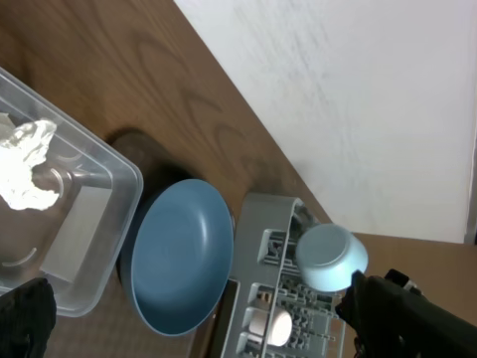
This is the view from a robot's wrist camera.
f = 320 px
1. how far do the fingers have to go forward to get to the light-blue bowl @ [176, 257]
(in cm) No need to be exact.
30 cm
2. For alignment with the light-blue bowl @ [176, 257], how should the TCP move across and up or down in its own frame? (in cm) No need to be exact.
Left: 4 cm / down: 24 cm
